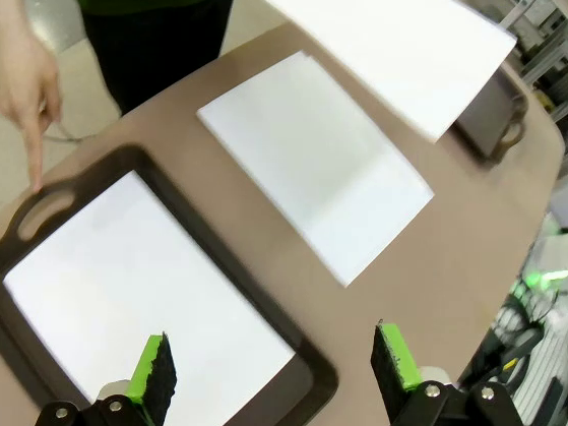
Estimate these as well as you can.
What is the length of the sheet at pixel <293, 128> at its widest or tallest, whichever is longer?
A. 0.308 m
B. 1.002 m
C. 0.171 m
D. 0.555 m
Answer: A. 0.308 m
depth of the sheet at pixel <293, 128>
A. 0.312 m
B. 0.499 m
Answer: B. 0.499 m
